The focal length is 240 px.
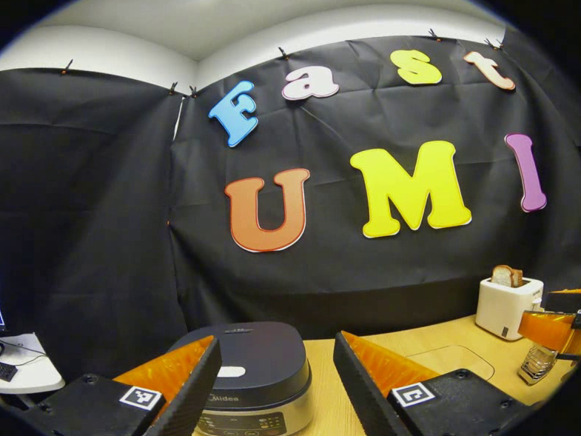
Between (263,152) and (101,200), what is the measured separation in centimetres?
66.0

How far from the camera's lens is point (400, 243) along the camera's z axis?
61.9 centimetres

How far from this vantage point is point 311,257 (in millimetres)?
708

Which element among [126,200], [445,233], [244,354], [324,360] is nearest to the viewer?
[244,354]

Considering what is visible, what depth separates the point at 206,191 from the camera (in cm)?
88.1

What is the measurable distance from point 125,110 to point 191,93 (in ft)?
1.42

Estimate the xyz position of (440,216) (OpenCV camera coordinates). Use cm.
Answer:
(42.4, -1.4, 56.8)

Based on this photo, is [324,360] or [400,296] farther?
[400,296]

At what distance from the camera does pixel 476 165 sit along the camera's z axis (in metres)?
0.52

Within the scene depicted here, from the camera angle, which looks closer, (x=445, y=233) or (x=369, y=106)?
(x=445, y=233)

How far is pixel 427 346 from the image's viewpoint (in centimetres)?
45.6

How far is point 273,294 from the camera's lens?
2.370ft

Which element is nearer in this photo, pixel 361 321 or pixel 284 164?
pixel 361 321

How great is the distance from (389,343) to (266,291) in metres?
0.43

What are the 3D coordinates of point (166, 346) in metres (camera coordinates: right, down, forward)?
(-0.486, 0.559, 0.694)

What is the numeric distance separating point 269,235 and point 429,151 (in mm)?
593

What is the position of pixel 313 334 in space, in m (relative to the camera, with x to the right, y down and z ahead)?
(0.081, 0.436, 0.691)

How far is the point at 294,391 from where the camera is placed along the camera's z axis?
0.20 meters

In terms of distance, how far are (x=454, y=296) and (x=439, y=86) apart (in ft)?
2.56

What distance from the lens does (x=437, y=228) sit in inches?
22.56

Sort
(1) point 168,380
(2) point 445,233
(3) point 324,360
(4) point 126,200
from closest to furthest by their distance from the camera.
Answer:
(1) point 168,380 → (3) point 324,360 → (2) point 445,233 → (4) point 126,200

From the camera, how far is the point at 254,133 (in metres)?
0.88

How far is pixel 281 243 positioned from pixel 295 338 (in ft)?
1.48
